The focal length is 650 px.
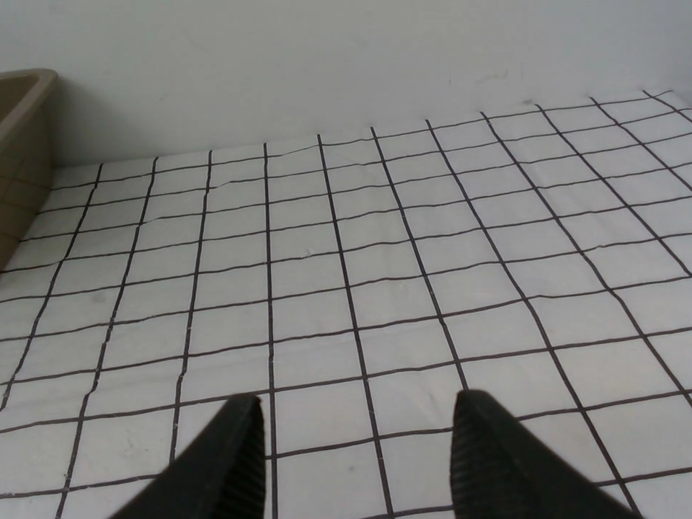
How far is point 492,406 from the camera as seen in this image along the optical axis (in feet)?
0.355

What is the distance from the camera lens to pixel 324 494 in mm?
274

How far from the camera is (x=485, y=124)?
0.566 meters

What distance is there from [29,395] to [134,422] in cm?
6.9

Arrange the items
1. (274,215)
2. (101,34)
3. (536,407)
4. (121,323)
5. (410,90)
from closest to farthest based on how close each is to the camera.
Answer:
(536,407) → (121,323) → (274,215) → (101,34) → (410,90)

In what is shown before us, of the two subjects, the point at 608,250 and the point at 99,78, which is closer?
the point at 608,250

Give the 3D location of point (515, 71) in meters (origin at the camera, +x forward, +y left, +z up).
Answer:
(0.568, -0.145, 0.161)

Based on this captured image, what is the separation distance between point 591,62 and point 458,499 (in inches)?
21.10

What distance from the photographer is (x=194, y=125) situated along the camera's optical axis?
0.574 meters

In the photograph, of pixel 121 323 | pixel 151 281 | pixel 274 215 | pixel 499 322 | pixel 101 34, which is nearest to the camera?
pixel 499 322

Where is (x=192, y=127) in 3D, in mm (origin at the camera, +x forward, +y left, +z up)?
(574, 135, 115)

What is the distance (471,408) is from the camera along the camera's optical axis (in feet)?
0.348

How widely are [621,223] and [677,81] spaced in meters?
0.239

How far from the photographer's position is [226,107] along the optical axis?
0.566 meters

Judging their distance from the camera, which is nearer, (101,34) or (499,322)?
(499,322)

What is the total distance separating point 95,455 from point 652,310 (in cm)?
29.1

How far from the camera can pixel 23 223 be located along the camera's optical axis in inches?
19.14

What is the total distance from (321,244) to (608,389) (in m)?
0.204

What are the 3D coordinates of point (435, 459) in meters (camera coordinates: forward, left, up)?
(0.282, -0.039, -0.087)

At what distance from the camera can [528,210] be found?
0.445 meters

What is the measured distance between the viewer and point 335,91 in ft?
1.854

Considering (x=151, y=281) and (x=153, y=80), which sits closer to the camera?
(x=151, y=281)

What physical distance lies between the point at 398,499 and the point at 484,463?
0.185m
